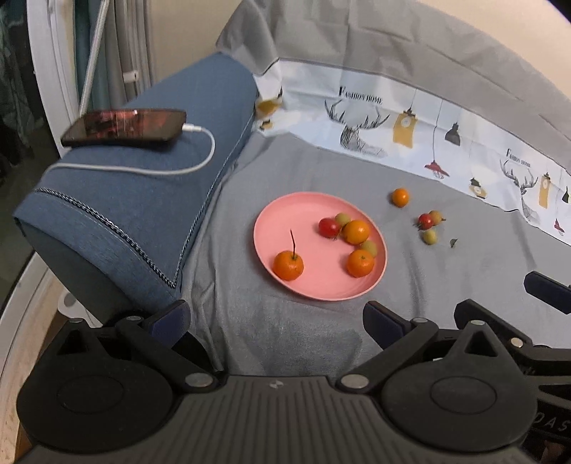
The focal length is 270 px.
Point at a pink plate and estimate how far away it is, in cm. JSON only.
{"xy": [286, 228], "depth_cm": 40.3}
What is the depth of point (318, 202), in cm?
44.0
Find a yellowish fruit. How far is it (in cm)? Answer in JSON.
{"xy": [436, 215], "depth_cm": 45.5}
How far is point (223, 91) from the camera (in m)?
0.440
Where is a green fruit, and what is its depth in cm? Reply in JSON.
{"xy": [429, 236], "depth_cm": 42.3}
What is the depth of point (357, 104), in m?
0.627
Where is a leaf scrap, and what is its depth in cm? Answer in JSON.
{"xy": [453, 243], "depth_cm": 43.5}
